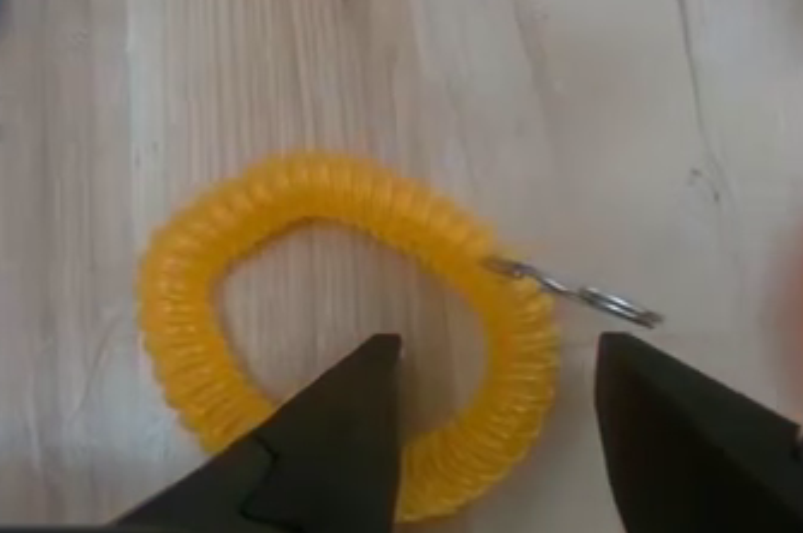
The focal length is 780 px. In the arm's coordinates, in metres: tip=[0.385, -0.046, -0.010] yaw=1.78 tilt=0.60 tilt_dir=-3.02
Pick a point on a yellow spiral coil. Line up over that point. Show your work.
Yellow spiral coil: at (299, 188)
Going straight down, the gripper lands at: (507, 368)
Gap right in the image ≈ -0.030 m
Gap up in the image ≈ 0.025 m
Image right, in the arm's axes = (cos(yaw), sin(yaw)) = (cos(1.78), sin(1.78)) = (-0.208, 0.978)
Image up, in the arm's axes = (-sin(yaw), cos(yaw)) = (-0.978, -0.208)
Move = gap right × image right + gap up × image up = -0.030 × (-0.208, 0.978) + 0.025 × (-0.978, -0.208) = (-0.018, -0.035) m
New position = tip + move = (0.385, -0.046) + (-0.018, -0.035) = (0.367, -0.081) m
Distance to move = √((-0.018)² + (-0.035)²) = 0.039 m
Lined up before moving (within 0.02 m)? 0.039 ≥ 0.02, so no
